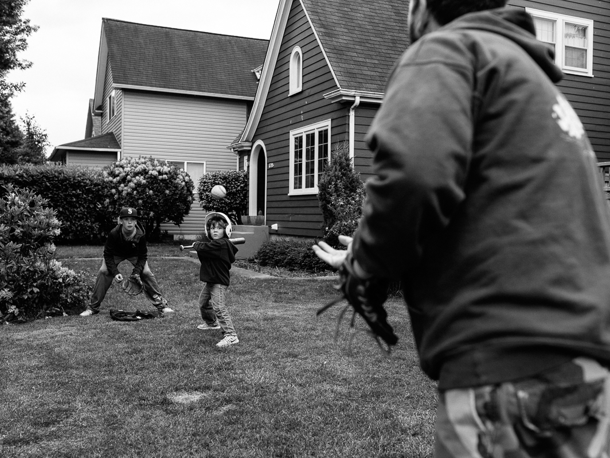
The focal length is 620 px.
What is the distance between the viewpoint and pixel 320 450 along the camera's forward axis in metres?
4.08

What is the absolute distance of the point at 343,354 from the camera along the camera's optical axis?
6.50 m

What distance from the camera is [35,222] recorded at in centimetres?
894

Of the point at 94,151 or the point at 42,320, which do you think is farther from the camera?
the point at 94,151

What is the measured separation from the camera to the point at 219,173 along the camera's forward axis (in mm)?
21807

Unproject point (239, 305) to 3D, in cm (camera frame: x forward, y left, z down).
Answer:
(953, 101, 117)

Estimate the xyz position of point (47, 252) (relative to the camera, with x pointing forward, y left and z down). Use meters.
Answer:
(9.03, 3.72, 0.34)

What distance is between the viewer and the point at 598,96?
1626cm

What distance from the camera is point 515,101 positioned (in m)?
1.48

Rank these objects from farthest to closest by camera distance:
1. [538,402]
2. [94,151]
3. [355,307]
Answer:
[94,151] → [355,307] → [538,402]

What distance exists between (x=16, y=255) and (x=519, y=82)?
865 centimetres

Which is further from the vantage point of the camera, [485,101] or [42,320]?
[42,320]

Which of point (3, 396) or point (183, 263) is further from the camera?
point (183, 263)

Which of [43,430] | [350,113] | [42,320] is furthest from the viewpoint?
[350,113]

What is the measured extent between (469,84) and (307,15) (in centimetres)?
1506

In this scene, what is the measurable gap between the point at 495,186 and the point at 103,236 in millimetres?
21392

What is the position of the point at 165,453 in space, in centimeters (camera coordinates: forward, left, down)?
(405, 90, 146)

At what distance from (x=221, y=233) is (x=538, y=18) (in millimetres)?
11895

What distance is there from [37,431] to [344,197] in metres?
9.18

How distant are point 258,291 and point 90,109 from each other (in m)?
28.3

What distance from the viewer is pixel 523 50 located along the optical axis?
1615 millimetres

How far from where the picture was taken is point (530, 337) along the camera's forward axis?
1382 mm

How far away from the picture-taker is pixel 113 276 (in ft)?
29.3
